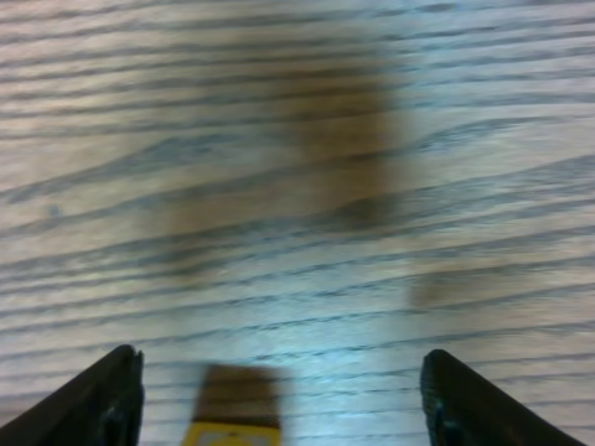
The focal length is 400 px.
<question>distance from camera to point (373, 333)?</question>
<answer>11.5 cm</answer>
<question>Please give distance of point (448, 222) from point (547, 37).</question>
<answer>4.7 cm</answer>
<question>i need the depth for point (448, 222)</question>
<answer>10.4 cm</answer>
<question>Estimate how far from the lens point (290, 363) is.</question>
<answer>12.0 cm</answer>
